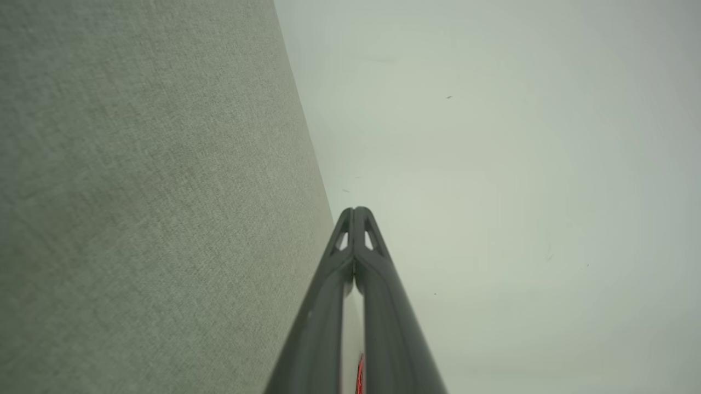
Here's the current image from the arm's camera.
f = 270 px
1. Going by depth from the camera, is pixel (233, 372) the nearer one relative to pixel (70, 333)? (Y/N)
N
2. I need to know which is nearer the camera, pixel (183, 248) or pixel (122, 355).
Pixel (122, 355)
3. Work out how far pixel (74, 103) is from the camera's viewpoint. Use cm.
11.1 cm
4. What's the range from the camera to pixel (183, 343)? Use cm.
15.7 cm
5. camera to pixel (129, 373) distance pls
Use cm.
12.6 cm
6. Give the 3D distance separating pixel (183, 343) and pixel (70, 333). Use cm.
6.3 cm
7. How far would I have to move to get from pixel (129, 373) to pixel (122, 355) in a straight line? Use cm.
1.1 cm
